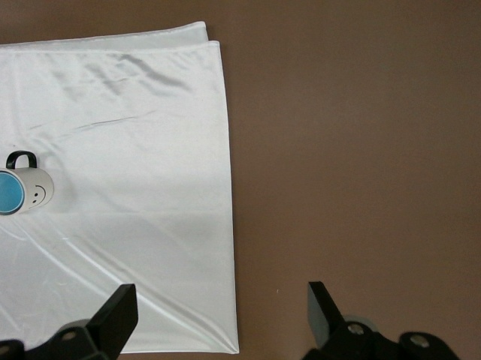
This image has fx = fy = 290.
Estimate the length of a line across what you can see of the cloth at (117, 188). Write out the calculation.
Physical span ≈ 39.1 cm
Endpoints: (25, 188), (231, 188)
Apparent span = 231 - 25 = 206 px
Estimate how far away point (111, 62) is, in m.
0.59
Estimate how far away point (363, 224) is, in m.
0.61
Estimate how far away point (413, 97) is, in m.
0.57
